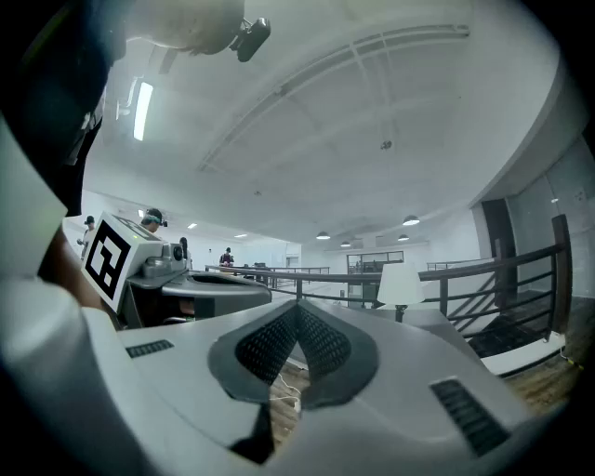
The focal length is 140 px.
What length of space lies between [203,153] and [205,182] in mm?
850

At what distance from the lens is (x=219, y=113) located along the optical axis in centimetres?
175.1

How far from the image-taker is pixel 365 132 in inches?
89.56

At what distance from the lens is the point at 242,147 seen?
2.53 metres

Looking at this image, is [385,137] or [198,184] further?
[198,184]

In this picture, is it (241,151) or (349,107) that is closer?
(349,107)

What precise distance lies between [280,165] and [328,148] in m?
1.15

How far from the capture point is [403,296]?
17.75 inches

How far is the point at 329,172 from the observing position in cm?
330.6

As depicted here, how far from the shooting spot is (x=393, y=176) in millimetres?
3296

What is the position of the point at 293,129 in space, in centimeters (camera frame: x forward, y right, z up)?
(229.9, -9.3, 195.8)

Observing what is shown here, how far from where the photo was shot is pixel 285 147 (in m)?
2.66

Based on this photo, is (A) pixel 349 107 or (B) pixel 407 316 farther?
(A) pixel 349 107

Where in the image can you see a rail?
(434,275)

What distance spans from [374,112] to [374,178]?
1.88 m

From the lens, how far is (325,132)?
2358 mm

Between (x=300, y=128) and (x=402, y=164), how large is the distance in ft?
8.86

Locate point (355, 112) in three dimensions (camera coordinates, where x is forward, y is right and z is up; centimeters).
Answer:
(191.7, 100.9, 214.3)
